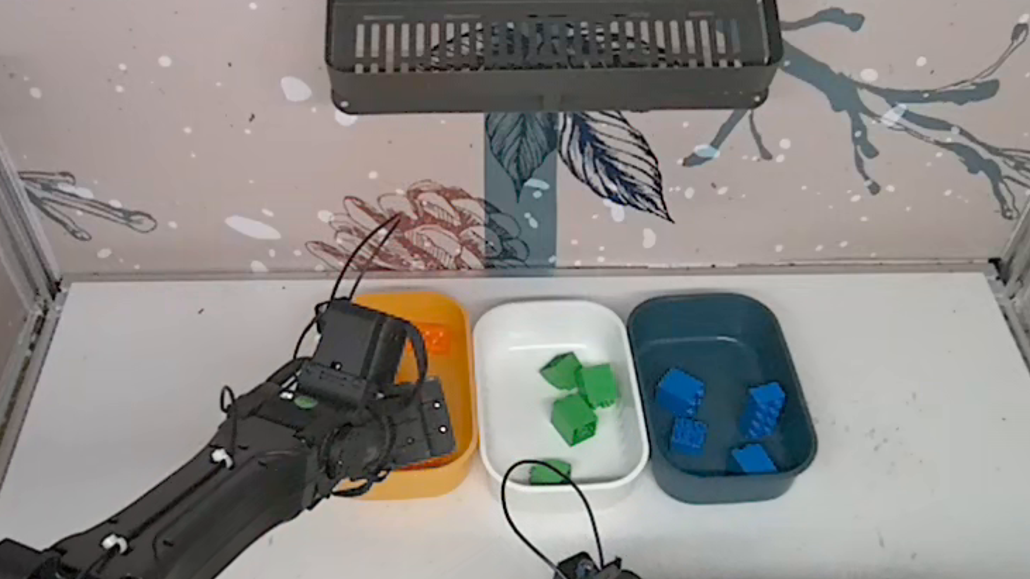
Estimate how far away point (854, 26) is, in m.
1.045
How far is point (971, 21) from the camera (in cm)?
103.4
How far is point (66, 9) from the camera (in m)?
1.022
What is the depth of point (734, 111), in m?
1.124
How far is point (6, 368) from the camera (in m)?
1.209
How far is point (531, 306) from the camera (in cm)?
111.0
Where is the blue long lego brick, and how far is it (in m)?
(764, 403), 1.034 m
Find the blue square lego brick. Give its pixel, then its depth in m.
(681, 393), 1.087 m
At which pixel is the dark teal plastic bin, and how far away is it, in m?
(729, 419), 1.086 m
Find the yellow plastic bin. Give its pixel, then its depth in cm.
(443, 309), 112.8 cm
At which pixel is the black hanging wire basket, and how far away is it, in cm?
(400, 48), 95.6 cm
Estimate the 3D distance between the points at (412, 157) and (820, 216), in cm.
49.3
